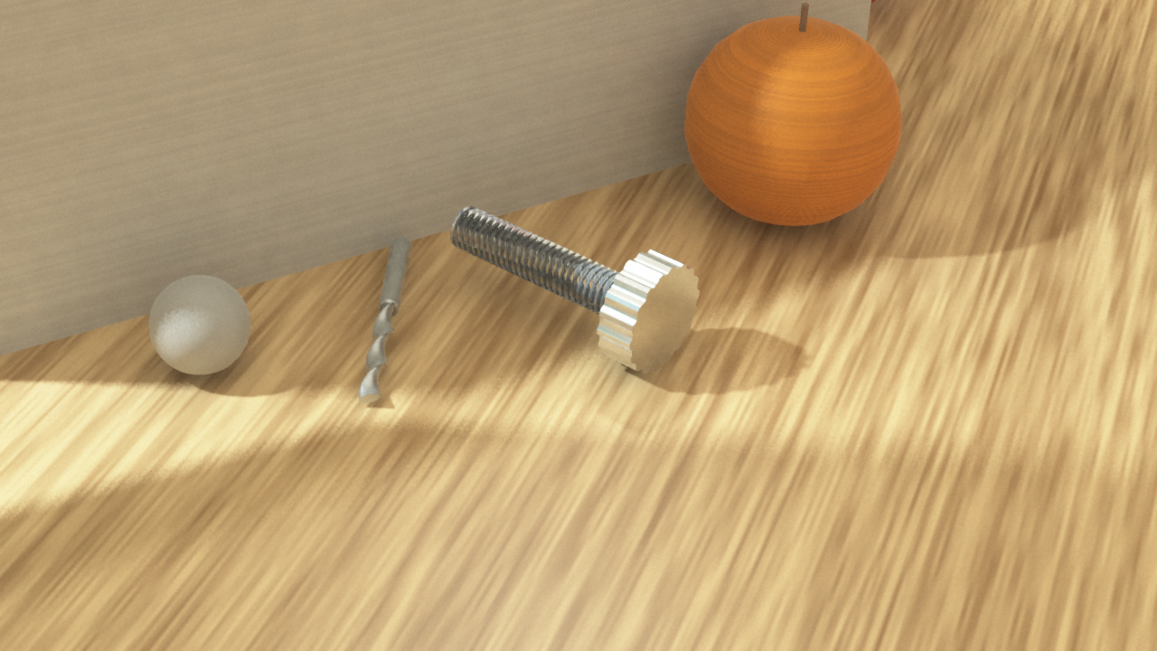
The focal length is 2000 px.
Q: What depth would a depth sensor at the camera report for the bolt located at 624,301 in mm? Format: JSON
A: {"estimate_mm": 639}
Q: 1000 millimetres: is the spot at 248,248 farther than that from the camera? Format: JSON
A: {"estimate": false}
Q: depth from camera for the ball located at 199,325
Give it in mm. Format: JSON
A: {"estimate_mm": 630}
